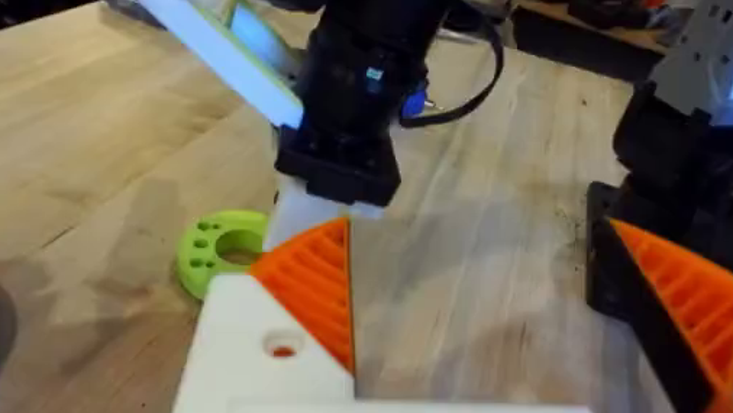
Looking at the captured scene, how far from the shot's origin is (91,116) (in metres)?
0.512

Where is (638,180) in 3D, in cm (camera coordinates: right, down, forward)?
(23.0, -2.2, 45.6)

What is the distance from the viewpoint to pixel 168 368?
0.309 metres

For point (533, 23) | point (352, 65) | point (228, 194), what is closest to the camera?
point (352, 65)

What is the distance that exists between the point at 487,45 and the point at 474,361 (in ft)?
2.251

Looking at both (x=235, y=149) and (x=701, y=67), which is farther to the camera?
(x=235, y=149)

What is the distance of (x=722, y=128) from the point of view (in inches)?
15.51

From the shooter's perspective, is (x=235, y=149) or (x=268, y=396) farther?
(x=235, y=149)

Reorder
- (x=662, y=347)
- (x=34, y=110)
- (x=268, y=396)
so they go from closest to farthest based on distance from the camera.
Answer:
(x=268, y=396) < (x=662, y=347) < (x=34, y=110)

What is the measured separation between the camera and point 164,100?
56.2 cm

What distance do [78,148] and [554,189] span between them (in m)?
0.467

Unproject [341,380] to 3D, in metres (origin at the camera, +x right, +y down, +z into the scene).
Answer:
(-0.005, 0.034, 0.102)

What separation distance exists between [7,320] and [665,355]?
346 mm

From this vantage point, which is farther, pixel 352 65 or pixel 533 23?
pixel 533 23

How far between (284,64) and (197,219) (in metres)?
0.184

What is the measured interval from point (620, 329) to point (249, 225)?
0.295 metres

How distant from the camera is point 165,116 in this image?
1.764 ft

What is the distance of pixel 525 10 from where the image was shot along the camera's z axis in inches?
71.32

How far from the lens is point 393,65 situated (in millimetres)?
250

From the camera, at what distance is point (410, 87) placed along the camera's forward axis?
0.265 metres

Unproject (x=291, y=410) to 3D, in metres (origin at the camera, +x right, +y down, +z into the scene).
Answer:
(-0.013, 0.035, 0.089)

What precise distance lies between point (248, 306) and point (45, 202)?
14.23 inches

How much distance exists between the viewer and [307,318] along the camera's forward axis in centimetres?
11.9
